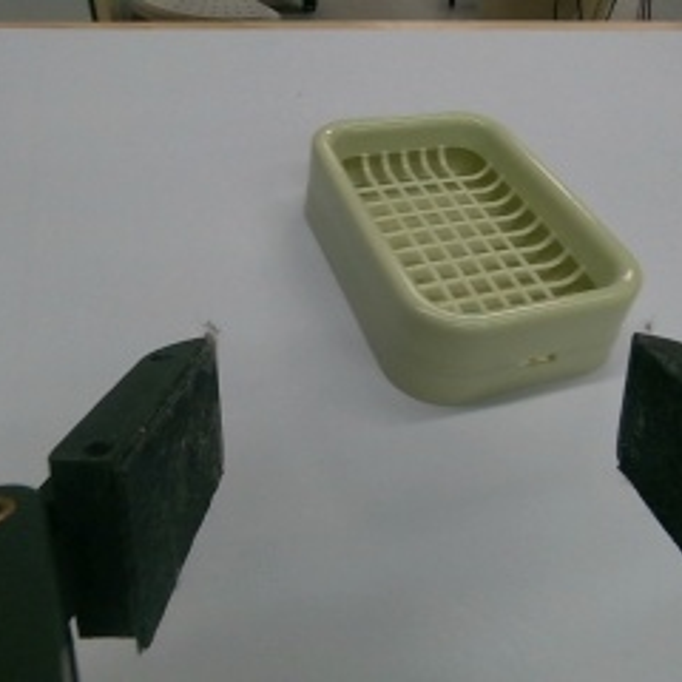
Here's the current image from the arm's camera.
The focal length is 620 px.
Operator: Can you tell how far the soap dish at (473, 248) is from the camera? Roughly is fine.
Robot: 23 centimetres
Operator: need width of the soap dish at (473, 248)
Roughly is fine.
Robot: 9 centimetres
